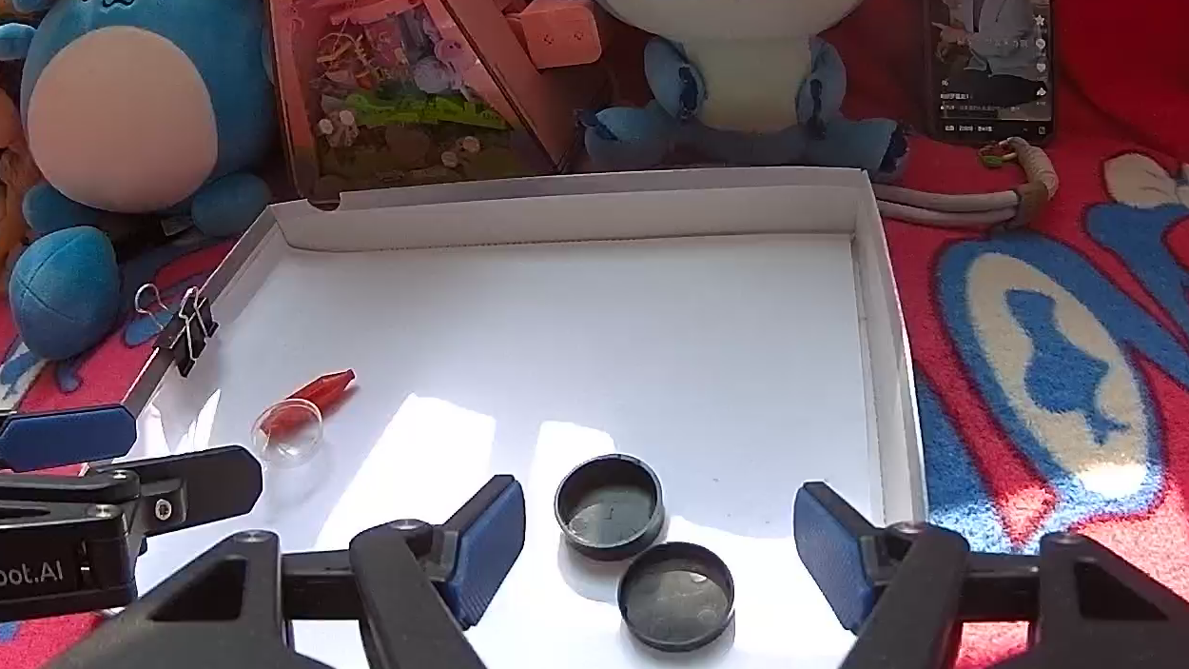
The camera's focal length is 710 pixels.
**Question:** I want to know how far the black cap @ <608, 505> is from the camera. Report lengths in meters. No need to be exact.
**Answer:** About 0.22 m.

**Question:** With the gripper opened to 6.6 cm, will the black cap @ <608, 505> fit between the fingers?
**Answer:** Yep.

